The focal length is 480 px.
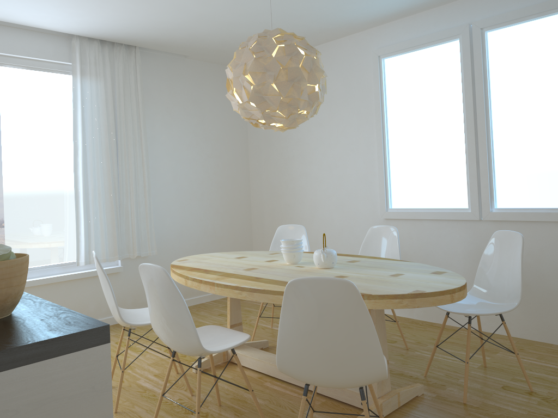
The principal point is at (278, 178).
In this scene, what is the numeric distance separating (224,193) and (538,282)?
130 inches

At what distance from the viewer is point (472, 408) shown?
102 inches

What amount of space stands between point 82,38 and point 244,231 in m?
2.72

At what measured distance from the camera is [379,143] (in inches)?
176

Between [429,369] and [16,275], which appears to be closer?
[16,275]

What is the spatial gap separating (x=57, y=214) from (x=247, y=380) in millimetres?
2756

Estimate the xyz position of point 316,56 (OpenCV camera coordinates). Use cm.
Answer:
(23, -74, 294)

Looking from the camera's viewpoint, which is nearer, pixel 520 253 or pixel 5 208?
pixel 520 253

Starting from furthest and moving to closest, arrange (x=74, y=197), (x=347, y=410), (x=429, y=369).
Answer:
(x=74, y=197)
(x=429, y=369)
(x=347, y=410)

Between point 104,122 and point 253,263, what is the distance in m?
2.23

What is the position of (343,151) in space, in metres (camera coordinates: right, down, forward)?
(0.65, -0.28, 4.84)

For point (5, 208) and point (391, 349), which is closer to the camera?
point (391, 349)

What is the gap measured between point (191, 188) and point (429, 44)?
9.24 ft

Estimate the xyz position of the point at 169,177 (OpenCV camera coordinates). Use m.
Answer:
(-1.16, -0.01, 5.10)

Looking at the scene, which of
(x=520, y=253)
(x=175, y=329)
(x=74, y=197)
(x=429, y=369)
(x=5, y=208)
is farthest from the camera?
(x=74, y=197)

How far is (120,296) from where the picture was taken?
466cm

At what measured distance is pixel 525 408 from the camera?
2.56 metres

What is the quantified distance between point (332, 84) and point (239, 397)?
10.4 ft

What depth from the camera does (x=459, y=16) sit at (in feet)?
13.0

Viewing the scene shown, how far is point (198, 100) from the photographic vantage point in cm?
540

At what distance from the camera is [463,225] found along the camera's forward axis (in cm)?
397

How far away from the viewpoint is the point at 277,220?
5545 millimetres

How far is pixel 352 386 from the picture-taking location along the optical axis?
1.84 m
